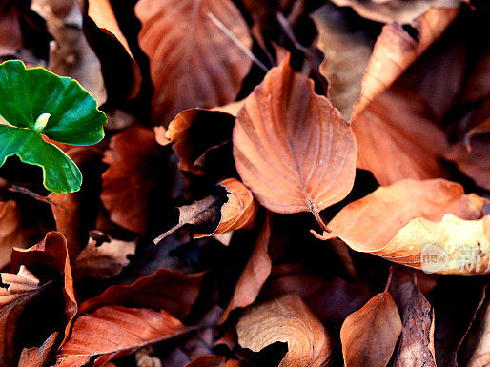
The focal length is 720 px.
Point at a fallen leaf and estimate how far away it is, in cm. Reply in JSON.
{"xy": [294, 145], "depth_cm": 26.8}
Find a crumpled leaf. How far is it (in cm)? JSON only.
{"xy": [428, 228], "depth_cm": 24.7}
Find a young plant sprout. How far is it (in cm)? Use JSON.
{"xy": [35, 120], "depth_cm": 25.1}
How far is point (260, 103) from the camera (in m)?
0.263
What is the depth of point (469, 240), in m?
0.259
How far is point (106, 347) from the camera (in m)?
0.254
